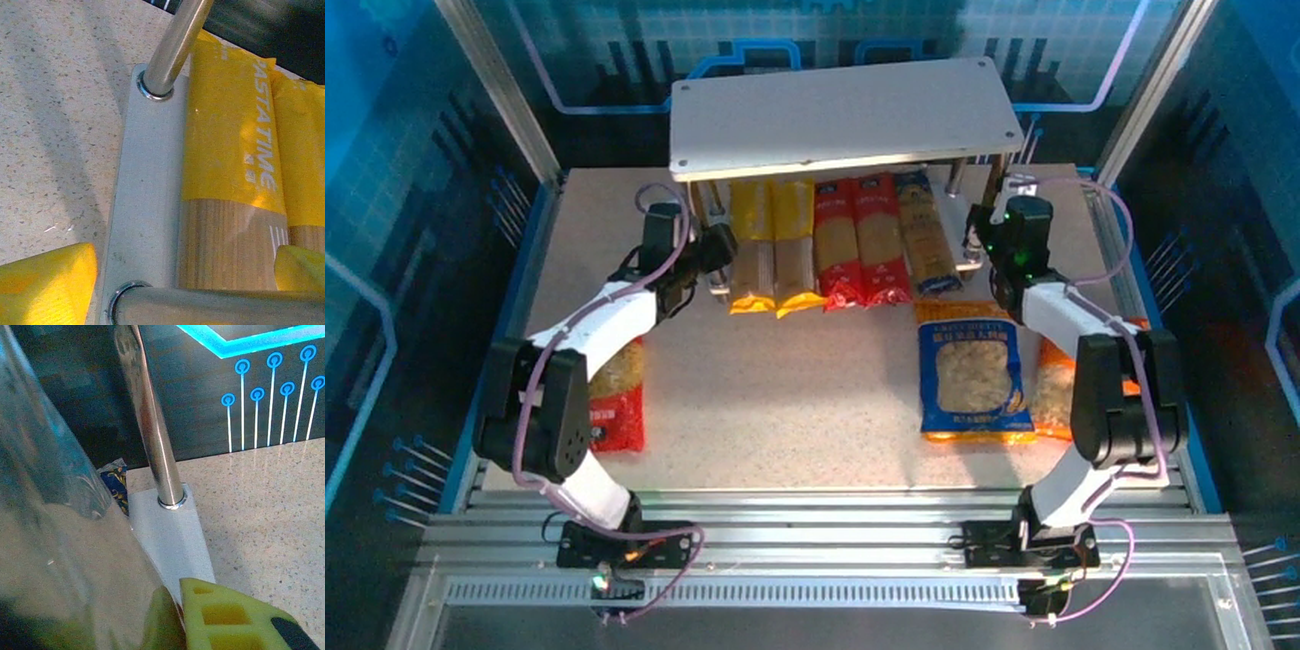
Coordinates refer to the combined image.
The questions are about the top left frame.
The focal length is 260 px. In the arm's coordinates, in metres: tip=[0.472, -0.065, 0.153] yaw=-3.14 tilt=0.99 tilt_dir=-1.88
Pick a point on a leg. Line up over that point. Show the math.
Leg: pixel (174, 41)
Where the gripper would land: (131, 270)
Error right in the image ≈ 0.000 m
Error up in the image ≈ 0.129 m
Image right, in the arm's axes = (cos(yaw), sin(yaw)) = (cos(-3.14), sin(-3.14)) = (-1.000, -0.002)
Image up, in the arm's axes = (-sin(yaw), cos(yaw)) = (0.002, -1.000)
Move = error right × image right + error up × image up = 0.000 × (-1.000, -0.002) + 0.129 × (0.002, -1.000) = (0.000, -0.129) m
Goal = tip + move = (0.472, -0.065) + (0.000, -0.129) = (0.472, -0.194) m
Distance to move = √(0.000² + (-0.129)²) = 0.129 m
Lined up to begin with (within 0.02 m)? 0.129 ≥ 0.02, so no
